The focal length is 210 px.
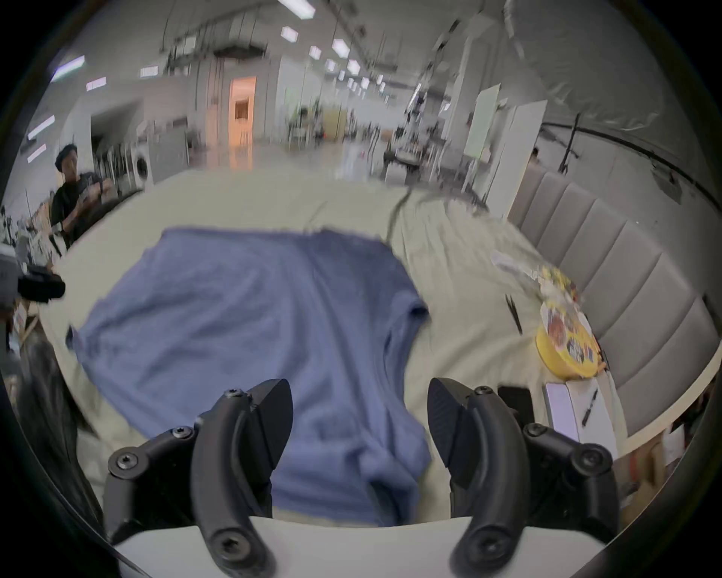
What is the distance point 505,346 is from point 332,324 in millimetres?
311

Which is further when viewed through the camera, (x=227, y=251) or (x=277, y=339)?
(x=227, y=251)

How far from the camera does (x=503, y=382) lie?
27.1 cm

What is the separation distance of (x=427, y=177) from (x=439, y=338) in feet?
13.408

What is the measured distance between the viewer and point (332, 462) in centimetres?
17.4

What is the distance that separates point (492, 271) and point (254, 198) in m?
0.773

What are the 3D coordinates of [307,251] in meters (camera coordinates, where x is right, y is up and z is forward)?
(-0.108, 0.077, 0.420)

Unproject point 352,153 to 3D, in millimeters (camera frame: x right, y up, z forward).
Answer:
(-220, 3432, 4713)

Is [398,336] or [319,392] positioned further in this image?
[398,336]

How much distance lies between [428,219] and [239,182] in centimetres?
79.6

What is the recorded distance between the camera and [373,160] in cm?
423.7

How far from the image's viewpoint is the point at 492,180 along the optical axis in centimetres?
268.6

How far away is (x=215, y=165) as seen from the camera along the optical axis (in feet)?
11.113

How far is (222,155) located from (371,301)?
6.303 meters

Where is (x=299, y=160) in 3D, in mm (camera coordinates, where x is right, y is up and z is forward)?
(-1224, 2562, 3659)

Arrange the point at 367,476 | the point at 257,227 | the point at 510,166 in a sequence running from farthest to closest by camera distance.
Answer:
the point at 510,166
the point at 257,227
the point at 367,476

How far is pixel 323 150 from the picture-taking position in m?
4.691

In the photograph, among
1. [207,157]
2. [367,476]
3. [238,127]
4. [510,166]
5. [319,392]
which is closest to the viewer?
[367,476]

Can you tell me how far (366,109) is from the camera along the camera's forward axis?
5113 millimetres

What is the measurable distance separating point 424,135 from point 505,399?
4277mm

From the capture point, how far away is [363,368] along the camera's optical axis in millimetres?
269

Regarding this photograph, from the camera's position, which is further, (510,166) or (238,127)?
(238,127)

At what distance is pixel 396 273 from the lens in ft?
1.313
